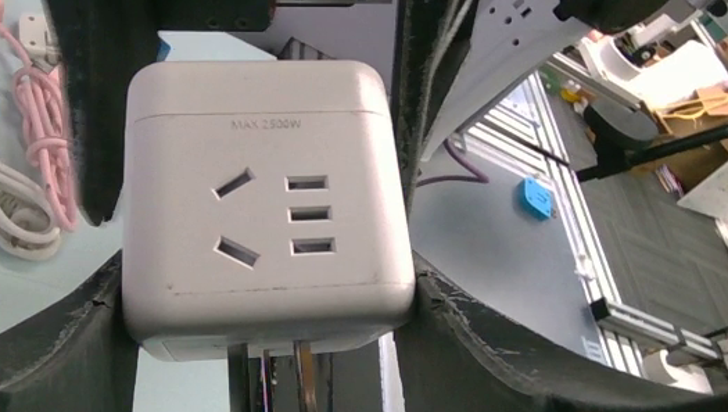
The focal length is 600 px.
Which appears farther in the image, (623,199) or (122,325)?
(623,199)

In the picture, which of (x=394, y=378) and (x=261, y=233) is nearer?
(x=261, y=233)

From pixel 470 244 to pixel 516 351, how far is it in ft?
2.460

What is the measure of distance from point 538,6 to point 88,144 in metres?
0.410

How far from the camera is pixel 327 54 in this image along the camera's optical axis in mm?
881

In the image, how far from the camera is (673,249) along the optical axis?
3.091m

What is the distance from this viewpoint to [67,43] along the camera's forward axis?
13.5cm

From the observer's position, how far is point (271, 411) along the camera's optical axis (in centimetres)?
50.9

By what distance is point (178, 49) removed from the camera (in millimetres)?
703

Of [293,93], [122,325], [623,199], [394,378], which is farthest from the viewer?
[623,199]

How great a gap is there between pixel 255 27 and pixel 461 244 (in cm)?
65.0

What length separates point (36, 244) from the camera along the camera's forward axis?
1.473 ft

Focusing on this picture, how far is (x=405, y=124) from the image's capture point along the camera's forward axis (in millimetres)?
144

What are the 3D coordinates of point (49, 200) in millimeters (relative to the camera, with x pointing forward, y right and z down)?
(438, -246, -4)

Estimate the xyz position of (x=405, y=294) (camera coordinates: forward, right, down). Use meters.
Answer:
(0.115, 0.007, 0.017)

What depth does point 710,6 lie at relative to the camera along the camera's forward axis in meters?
0.920

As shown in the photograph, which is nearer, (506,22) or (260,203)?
(260,203)

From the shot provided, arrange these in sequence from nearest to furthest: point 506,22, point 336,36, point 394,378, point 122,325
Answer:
1. point 122,325
2. point 506,22
3. point 394,378
4. point 336,36

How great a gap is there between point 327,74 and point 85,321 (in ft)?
0.214

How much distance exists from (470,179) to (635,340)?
1.072ft

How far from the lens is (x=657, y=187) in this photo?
3476mm

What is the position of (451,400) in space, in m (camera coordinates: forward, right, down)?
(0.092, 0.012, 0.029)

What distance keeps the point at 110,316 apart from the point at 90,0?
8.0 cm
